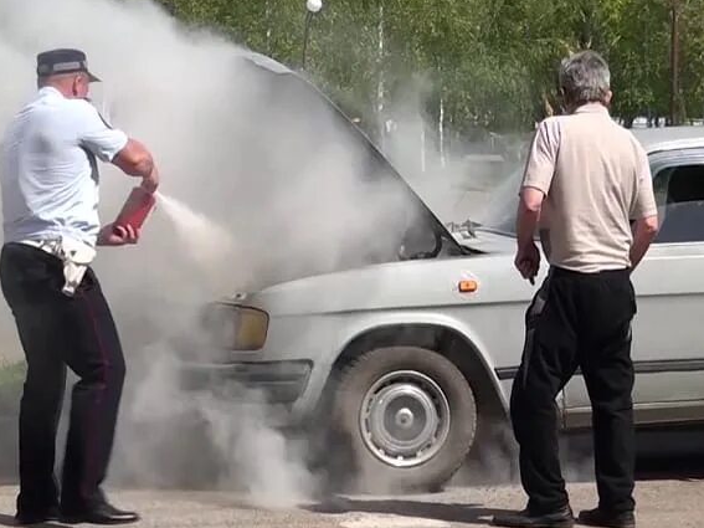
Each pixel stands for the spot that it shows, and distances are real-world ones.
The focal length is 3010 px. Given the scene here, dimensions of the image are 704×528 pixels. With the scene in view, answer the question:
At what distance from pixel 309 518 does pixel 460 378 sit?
1330 millimetres

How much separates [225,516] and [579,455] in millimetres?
2987

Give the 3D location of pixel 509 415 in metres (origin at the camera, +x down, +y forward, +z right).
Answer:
(0.72, 14.28, 0.75)

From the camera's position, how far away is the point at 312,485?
1485cm

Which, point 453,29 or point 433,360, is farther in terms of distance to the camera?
point 453,29

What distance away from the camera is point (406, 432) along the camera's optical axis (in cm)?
1468

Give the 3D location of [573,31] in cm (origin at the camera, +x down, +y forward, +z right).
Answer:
(-479, 6203, 456)

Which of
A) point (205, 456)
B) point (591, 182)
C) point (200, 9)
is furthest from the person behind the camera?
point (200, 9)

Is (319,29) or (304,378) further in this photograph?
(319,29)

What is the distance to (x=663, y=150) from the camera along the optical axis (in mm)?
15395

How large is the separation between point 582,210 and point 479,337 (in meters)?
1.99

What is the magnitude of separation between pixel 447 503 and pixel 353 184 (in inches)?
85.0

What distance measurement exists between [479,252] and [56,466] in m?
2.35

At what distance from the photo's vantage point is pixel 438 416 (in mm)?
14691

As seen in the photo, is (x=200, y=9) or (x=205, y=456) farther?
(x=200, y=9)

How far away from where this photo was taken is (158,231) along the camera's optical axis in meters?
15.9

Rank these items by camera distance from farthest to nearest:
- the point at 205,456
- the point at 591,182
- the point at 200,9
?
the point at 200,9 → the point at 205,456 → the point at 591,182

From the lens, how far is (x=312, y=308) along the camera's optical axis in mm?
14436

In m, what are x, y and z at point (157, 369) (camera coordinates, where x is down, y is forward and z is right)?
(0.53, 15.17, -0.98)

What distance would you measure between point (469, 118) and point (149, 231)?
26.2 m

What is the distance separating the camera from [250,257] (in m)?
15.7

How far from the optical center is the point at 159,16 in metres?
17.5

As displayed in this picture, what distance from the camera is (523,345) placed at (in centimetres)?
1450
